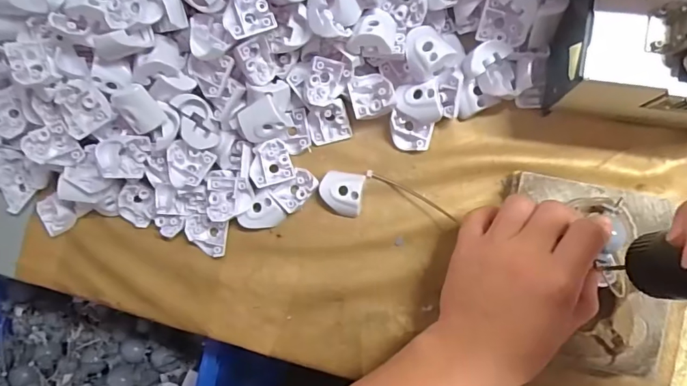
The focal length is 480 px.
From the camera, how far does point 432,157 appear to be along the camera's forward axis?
1.140 ft

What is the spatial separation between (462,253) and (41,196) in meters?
0.347

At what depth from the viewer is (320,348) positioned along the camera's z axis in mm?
354

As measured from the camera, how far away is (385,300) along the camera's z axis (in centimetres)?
34.8

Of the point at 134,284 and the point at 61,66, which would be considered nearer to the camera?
the point at 61,66

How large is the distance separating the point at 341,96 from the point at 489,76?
0.106m

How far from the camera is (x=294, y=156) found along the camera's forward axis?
1.197ft

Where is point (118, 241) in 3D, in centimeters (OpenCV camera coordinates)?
(-18.2, 3.9, 38.5)

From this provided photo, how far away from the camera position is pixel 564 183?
12.42 inches

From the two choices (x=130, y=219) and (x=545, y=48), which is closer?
(x=545, y=48)

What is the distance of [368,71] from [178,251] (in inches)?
7.99

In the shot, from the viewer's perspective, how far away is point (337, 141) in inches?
14.27

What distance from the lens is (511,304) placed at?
25.0 cm

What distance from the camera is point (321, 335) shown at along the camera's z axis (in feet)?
1.163

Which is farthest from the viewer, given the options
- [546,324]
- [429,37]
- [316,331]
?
[316,331]

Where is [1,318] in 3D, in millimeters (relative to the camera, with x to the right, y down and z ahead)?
(-510, 188, 710)

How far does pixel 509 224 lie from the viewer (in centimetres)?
27.4

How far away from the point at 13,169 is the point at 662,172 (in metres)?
0.500

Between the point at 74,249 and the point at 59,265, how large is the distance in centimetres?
2.0

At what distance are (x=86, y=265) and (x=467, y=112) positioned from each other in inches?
12.87

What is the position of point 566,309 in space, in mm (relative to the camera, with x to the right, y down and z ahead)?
(117, 62, 250)

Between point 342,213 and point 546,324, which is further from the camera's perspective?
point 342,213

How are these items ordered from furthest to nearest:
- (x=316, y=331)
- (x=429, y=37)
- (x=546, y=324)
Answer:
(x=316, y=331)
(x=429, y=37)
(x=546, y=324)
